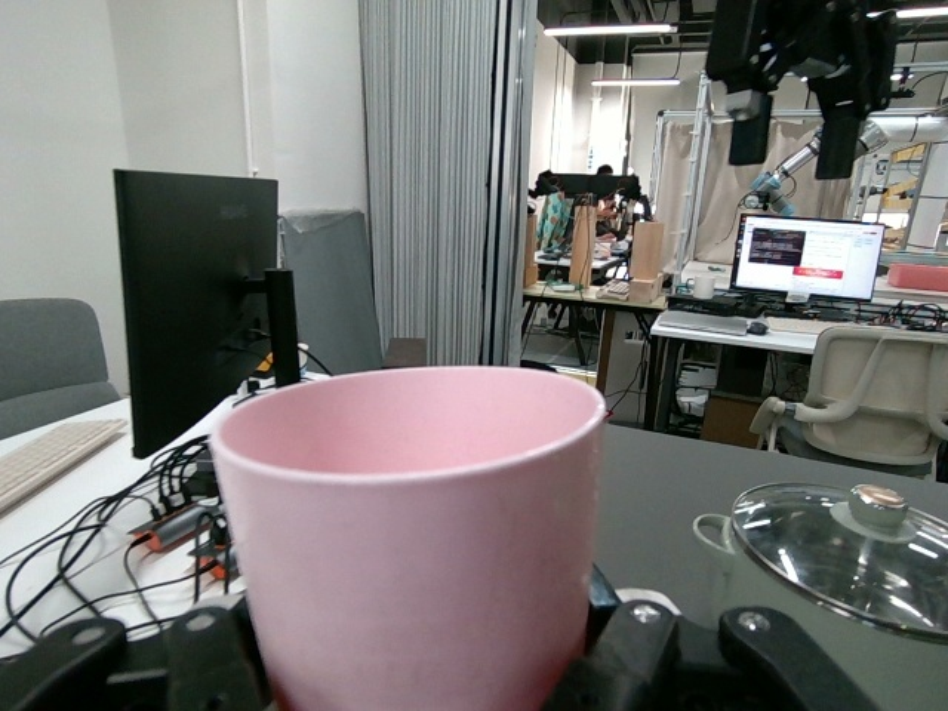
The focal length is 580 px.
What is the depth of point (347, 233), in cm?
242.4
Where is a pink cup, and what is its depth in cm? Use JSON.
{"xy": [412, 507], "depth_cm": 7.6}
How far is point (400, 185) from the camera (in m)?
2.441
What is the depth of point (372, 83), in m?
2.384
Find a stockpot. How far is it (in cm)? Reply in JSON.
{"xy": [848, 562], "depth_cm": 50.0}
